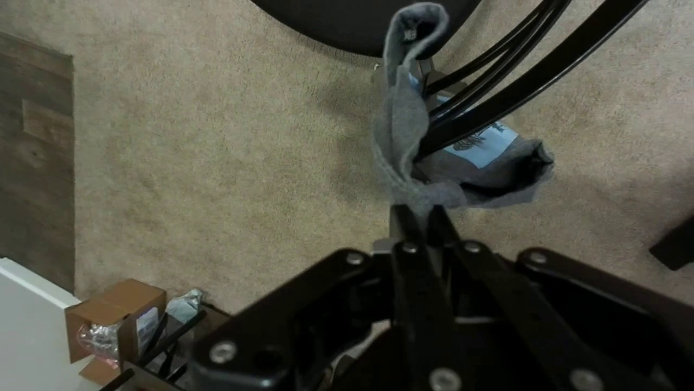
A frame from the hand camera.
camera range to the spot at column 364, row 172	124 cm.
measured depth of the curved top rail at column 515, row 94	27 cm.
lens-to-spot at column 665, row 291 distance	104 cm.
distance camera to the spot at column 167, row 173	153 cm.
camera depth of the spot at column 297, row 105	126 cm.
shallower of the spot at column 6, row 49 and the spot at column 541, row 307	The spot at column 541, row 307.
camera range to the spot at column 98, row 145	161 cm.
